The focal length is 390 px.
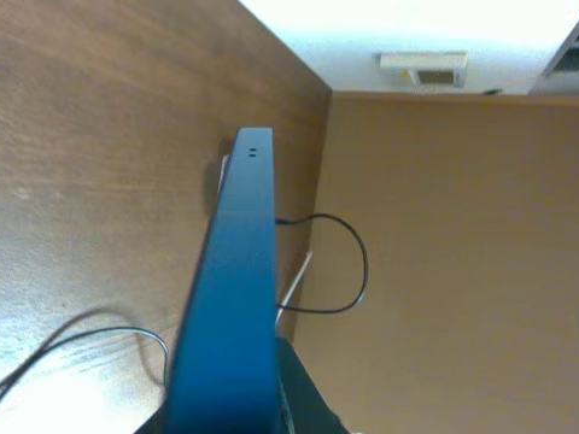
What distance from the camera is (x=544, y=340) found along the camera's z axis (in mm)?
734

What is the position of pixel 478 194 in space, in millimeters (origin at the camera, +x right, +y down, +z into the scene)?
(361, -43, 783)

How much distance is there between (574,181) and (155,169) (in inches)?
28.40

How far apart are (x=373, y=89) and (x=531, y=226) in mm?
404

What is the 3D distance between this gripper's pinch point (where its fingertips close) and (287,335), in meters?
0.83

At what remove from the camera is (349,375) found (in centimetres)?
86.9

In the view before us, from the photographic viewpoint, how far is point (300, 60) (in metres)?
0.69

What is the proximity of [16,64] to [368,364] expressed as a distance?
0.82 m

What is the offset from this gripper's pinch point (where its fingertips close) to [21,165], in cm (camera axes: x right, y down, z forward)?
(-18.5, -7.1, 17.1)

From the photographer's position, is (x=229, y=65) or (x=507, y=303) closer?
(x=229, y=65)

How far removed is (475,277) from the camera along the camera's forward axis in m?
0.78

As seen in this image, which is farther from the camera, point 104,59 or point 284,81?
point 284,81

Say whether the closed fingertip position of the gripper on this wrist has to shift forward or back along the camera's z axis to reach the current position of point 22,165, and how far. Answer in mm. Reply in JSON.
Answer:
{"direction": "forward", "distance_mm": 172}

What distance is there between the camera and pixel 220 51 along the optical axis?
1.529 ft

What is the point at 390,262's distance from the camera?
0.84 metres

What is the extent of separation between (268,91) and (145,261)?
331mm

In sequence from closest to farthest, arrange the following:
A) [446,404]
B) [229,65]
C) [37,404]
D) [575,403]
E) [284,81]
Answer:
[37,404] → [229,65] → [284,81] → [575,403] → [446,404]

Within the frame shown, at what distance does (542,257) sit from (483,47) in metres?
0.40

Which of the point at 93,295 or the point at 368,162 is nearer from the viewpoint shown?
the point at 93,295

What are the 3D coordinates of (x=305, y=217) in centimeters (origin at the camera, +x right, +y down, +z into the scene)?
(3.3, 0.1, 85.7)

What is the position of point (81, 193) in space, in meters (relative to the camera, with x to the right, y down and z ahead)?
(-0.177, -0.020, 0.318)

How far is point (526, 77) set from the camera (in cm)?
67.5

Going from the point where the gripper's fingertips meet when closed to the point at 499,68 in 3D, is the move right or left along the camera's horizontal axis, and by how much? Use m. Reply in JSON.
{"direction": "right", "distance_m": 0.338}

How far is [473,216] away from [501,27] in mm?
380

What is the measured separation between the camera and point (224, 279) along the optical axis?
8.6 centimetres

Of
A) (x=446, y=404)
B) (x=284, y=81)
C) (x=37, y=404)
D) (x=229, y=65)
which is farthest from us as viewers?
(x=446, y=404)

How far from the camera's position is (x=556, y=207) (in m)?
0.74
